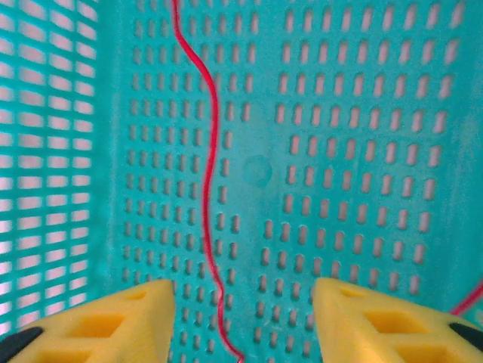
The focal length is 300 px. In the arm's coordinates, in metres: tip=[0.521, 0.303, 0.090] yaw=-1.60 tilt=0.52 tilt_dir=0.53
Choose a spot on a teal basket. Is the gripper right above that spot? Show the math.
Teal basket: pixel (348, 179)
Going straight down, the gripper lands at: (278, 247)
Gap right in the picture ≈ 0.034 m
Gap up in the picture ≈ 0.035 m
Picture right, in the arm's axes = (cos(yaw), sin(yaw)) = (cos(-1.60), sin(-1.60)) = (-0.029, -1.000)
Picture up, in the arm's axes = (-sin(yaw), cos(yaw)) = (1.000, -0.029)
Move = gap right * picture right + gap up * picture up = 0.034 * (-0.029, -1.000) + 0.035 * (1.000, -0.029) = (0.034, -0.035) m
Goal = tip + move = (0.521, 0.303) + (0.034, -0.035) = (0.555, 0.268) m
Distance to move = sqrt(0.034^2 + (-0.035)^2) = 0.049 m
Lined up (within 0.02 m)? 0.049 >= 0.02, so no
